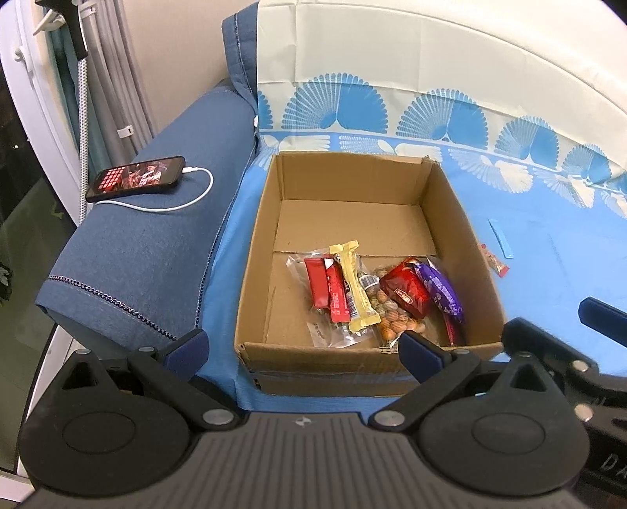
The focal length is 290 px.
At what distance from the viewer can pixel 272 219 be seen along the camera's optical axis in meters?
0.446

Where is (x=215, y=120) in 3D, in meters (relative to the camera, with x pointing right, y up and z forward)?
(-0.191, 0.300, 0.546)

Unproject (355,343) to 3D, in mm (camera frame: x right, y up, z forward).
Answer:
(62, -102, 350)

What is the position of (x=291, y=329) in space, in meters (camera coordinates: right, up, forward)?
(-0.019, -0.088, 0.368)

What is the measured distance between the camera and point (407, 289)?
1.240 feet

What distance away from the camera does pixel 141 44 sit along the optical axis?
2.253ft

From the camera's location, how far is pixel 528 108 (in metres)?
0.565

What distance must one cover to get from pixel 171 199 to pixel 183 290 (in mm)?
129

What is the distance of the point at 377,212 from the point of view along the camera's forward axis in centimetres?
51.4

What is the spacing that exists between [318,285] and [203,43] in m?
0.885

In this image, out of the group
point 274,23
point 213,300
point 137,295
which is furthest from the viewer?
point 274,23

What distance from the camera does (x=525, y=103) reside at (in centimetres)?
55.8

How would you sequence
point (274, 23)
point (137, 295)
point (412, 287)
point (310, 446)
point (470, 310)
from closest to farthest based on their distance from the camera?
point (310, 446)
point (137, 295)
point (470, 310)
point (412, 287)
point (274, 23)

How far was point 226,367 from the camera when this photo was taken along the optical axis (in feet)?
1.169

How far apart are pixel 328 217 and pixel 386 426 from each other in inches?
18.29

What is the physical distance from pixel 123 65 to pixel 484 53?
3.597 feet

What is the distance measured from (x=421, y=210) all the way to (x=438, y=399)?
0.503 m

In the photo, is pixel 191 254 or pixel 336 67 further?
pixel 336 67

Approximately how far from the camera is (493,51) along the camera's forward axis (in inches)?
19.42

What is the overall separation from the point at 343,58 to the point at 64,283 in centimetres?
72.4

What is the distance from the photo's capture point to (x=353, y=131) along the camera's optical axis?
0.711 meters

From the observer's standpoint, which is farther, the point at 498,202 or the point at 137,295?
the point at 498,202

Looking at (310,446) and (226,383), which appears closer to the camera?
(310,446)
